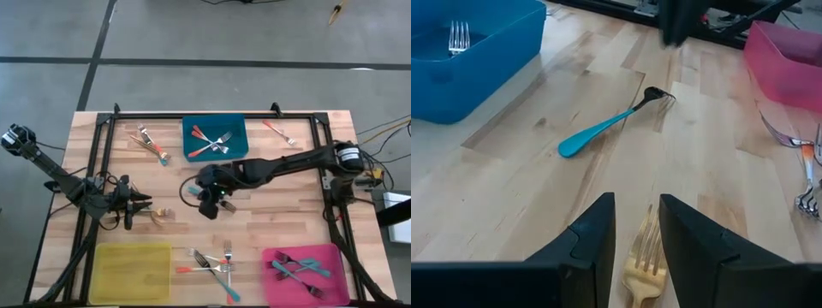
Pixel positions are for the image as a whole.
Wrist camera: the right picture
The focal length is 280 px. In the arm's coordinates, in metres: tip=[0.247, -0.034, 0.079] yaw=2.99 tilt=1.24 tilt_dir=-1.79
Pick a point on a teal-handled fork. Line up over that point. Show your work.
Teal-handled fork: pixel (603, 129)
Where the gripper would land: (600, 304)
Offset right in the picture ≈ -0.006 m
Offset up in the picture ≈ 0.171 m
Picture right, in the arm's axes = (cos(yaw), sin(yaw)) = (cos(2.99), sin(2.99)) = (-0.989, 0.151)
Picture up, in the arm's axes = (-sin(yaw), cos(yaw)) = (-0.151, -0.989)
Move = offset right * picture right + offset up * picture up = -0.006 * (-0.989, 0.151) + 0.171 * (-0.151, -0.989) = (-0.020, -0.170) m
New position = tip + move = (0.247, -0.034) + (-0.020, -0.170) = (0.227, -0.204) m
Length of the move = sqrt((-0.020)^2 + (-0.170)^2) = 0.171 m
Lined up before moving (within 0.02 m)? 0.171 >= 0.02, so no
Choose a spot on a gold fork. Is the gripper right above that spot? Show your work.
Gold fork: pixel (642, 256)
Where the gripper would land: (600, 304)
Offset right in the picture ≈ 0.029 m
Offset up in the picture ≈ 0.035 m
Picture right, in the arm's axes = (cos(yaw), sin(yaw)) = (cos(2.99), sin(2.99)) = (-0.989, 0.151)
Picture up, in the arm's axes = (-sin(yaw), cos(yaw)) = (-0.151, -0.989)
Move = offset right * picture right + offset up * picture up = 0.029 * (-0.989, 0.151) + 0.035 * (-0.151, -0.989) = (-0.034, -0.030) m
New position = tip + move = (0.247, -0.034) + (-0.034, -0.030) = (0.213, -0.064) m
Length of the move = sqrt((-0.034)^2 + (-0.030)^2) = 0.045 m
Lined up (within 0.02 m)? 0.045 >= 0.02, so no
